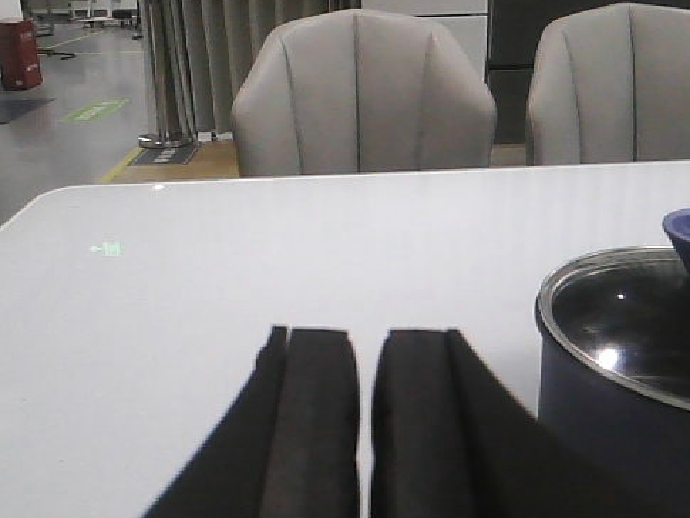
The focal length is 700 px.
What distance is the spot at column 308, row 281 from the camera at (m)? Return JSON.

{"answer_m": 0.618}

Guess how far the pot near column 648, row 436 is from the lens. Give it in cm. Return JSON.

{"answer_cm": 30.4}

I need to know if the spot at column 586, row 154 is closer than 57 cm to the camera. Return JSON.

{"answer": false}

